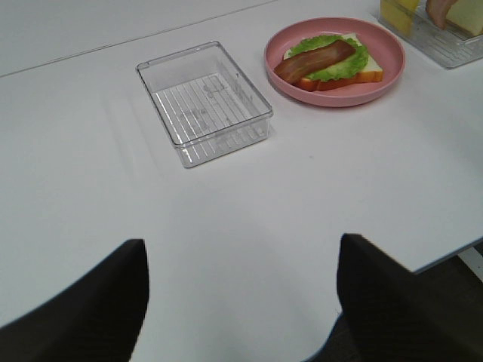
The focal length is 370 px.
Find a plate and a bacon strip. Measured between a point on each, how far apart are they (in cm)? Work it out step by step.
Plate: at (385, 48), depth ~ 58.9 cm
Bacon strip: at (294, 68), depth ~ 54.7 cm
Gap across the image ~ 15.3 cm
Depth gap = 58.9 - 54.7 = 4.2 cm
Total distance = sqrt(gap across the image**2 + depth gap**2) = sqrt(15.3**2 + 4.2**2) = 15.9 cm
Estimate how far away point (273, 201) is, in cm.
43.4
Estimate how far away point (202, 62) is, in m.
0.59
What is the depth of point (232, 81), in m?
0.56
